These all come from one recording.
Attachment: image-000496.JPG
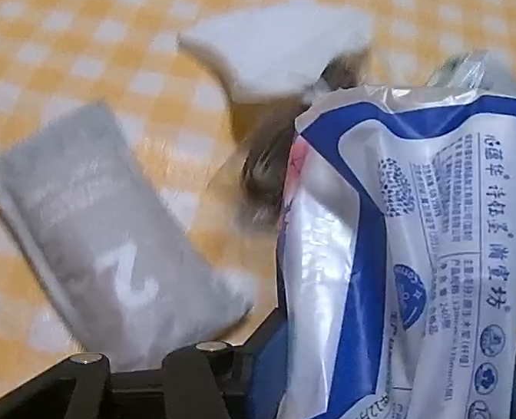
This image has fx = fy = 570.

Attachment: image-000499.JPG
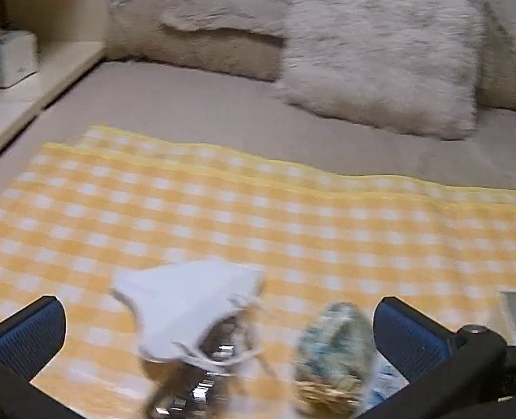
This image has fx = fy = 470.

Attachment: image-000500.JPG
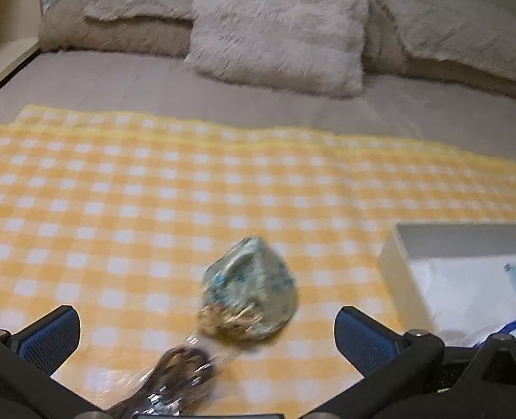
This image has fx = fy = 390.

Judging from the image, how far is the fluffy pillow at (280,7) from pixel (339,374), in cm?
63 centimeters.
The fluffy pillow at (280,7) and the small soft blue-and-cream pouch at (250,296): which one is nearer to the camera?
The small soft blue-and-cream pouch.
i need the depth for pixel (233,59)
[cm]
69 centimeters.
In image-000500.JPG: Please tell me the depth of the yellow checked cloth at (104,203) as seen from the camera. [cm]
39 centimeters.
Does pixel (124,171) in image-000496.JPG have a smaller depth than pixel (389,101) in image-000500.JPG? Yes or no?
Yes.
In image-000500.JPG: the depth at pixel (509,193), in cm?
54 centimeters.
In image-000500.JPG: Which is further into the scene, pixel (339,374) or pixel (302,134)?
Pixel (302,134).
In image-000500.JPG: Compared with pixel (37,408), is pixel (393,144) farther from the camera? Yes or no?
Yes.
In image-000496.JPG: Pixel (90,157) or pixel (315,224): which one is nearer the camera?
Pixel (315,224).
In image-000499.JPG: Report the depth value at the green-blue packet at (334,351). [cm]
32 centimeters.
